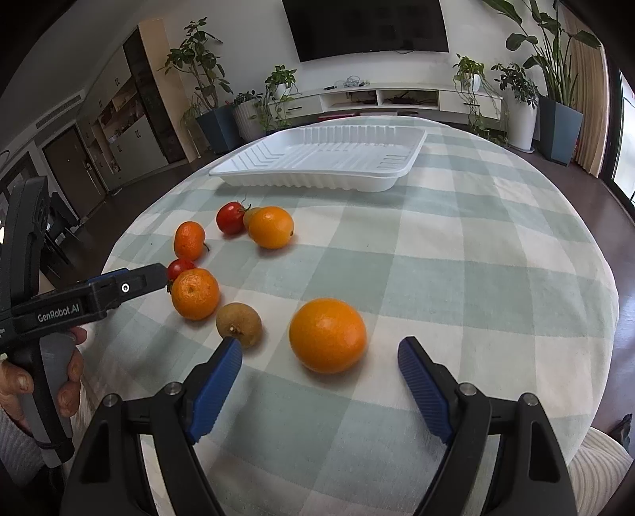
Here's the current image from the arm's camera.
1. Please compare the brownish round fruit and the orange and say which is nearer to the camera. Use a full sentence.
Looking at the brownish round fruit and the orange, the camera sits closer to the orange.
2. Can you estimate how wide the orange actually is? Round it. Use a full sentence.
The estimated width of the orange is 4 centimeters.
